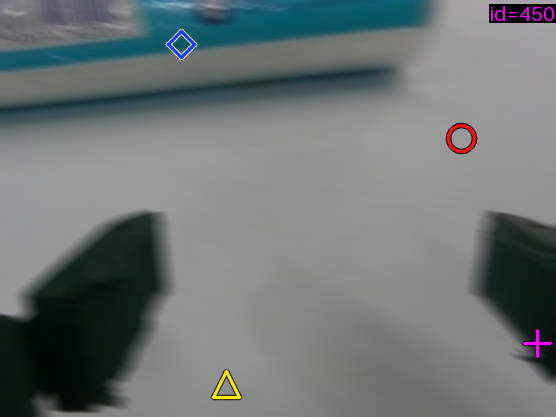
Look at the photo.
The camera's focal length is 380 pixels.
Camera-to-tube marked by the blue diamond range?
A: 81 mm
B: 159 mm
B
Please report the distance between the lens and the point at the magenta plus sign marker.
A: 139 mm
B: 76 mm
B
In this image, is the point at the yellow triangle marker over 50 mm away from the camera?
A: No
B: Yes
B
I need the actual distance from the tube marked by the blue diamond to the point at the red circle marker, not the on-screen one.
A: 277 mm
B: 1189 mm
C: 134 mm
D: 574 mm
C
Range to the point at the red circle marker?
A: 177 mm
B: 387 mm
A
